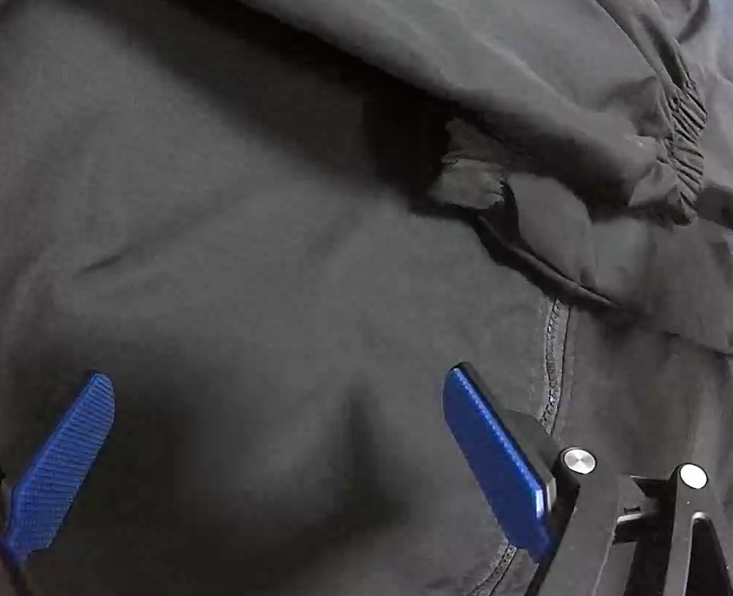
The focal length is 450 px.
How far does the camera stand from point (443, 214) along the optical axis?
0.603ft

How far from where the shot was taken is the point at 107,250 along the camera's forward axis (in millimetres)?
130

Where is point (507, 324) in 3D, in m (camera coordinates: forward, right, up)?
(0.188, 0.061, -0.012)

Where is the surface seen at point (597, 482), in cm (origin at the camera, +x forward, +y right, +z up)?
(7.6, 4.7, -3.7)

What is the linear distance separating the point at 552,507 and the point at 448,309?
11.1cm

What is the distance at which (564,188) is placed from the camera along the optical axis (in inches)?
7.23

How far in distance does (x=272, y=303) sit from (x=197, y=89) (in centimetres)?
8.3

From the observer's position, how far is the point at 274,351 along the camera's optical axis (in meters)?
0.155

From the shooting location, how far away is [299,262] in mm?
161

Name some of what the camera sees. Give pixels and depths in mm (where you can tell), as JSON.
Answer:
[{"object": "black zip-up jacket", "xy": [205, 160], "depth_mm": 145}, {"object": "elastic cuff", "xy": [678, 144]}]

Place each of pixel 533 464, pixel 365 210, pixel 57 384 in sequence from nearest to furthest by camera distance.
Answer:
pixel 533 464, pixel 57 384, pixel 365 210

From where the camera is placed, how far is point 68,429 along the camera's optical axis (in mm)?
82

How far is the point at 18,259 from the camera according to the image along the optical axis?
11.5 centimetres

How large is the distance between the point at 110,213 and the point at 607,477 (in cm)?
15.7

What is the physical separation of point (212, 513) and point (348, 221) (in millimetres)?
118

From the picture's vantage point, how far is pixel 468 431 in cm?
10.8

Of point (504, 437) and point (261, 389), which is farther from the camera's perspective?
point (261, 389)

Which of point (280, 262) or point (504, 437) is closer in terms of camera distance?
point (504, 437)
